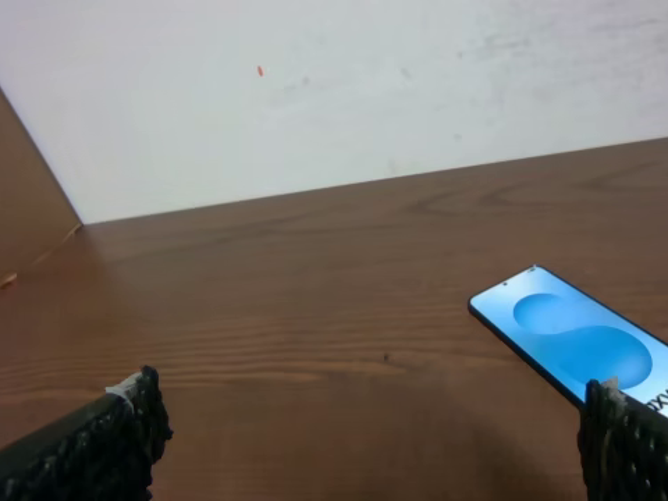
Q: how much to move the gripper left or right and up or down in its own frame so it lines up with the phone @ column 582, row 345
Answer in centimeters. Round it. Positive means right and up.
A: [14, -11]
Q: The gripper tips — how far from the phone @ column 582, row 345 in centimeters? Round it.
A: 24
